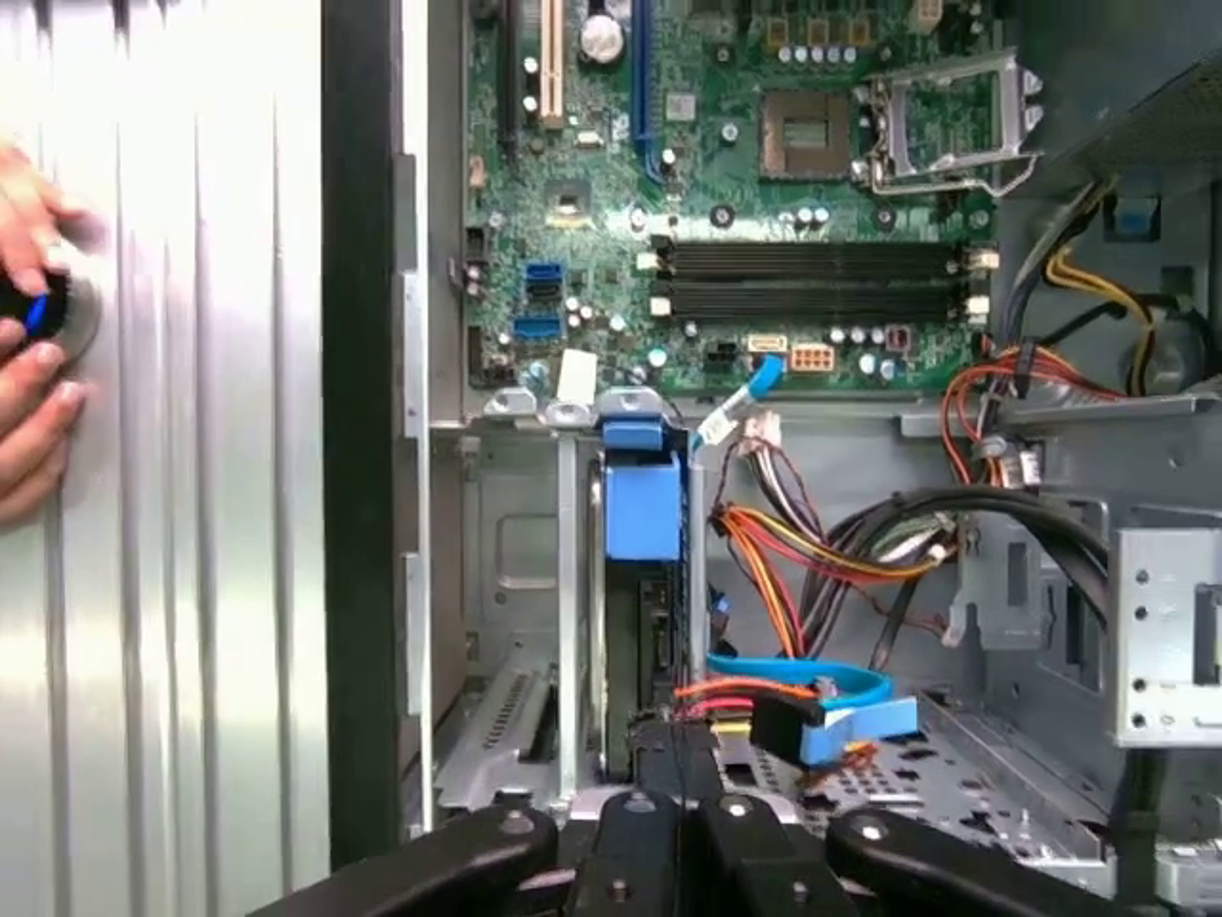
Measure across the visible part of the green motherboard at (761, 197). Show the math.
Actual size ≈ 24.2 cm
Edges: (468, 197), (988, 197)
Size in pixels = 988 − 468 = 520 px
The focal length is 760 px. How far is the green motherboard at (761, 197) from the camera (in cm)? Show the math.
Depth = focal length × actual size ÷ size in pixels = 760 × 24.2 ÷ 520 = 35.4 cm
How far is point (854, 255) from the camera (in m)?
0.345
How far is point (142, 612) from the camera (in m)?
0.381
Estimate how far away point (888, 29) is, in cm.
34.6
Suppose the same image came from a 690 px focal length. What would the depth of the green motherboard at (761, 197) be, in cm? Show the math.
Depth = focal length × actual size ÷ size in pixels = 690 × 24.2 ÷ 520 = 32.1 cm
